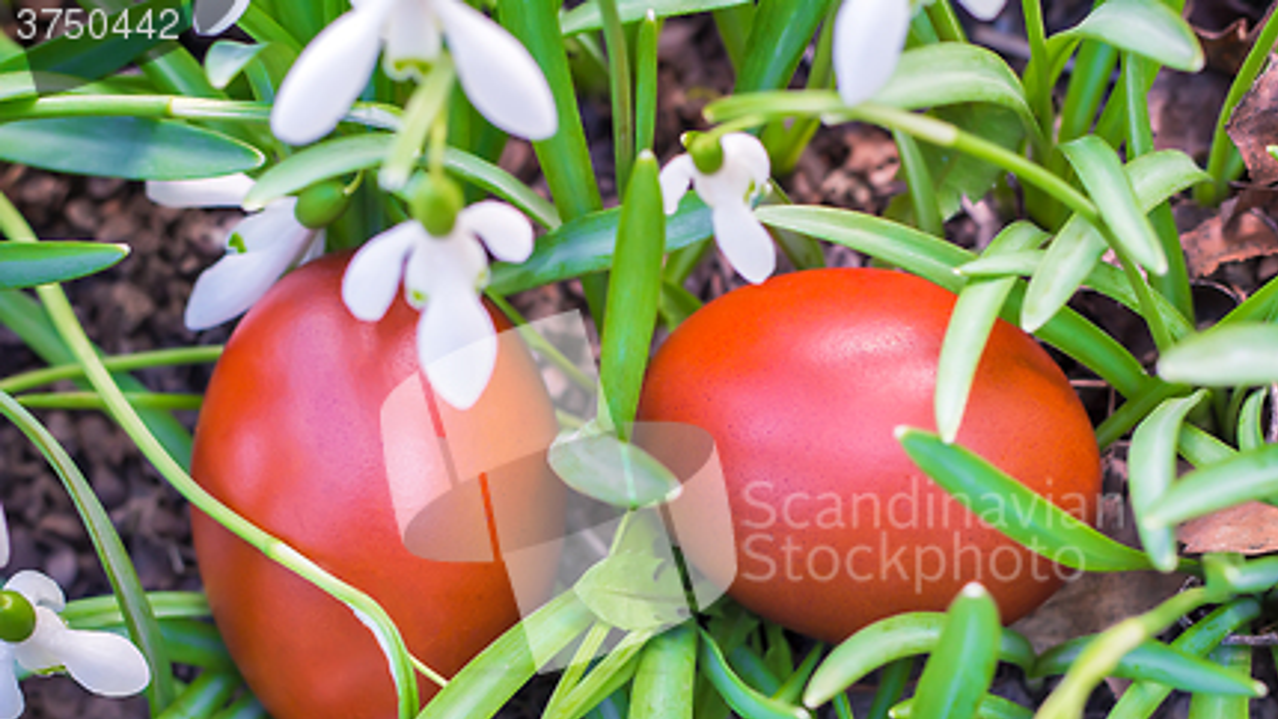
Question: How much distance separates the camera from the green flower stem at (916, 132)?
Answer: About 15.0 cm from the camera.

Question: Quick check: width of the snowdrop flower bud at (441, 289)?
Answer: Probably around 2.0 cm.

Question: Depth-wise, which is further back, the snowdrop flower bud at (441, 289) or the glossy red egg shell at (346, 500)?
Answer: The glossy red egg shell, by depth.

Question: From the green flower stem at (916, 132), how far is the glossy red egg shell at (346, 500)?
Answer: ~9.0 cm

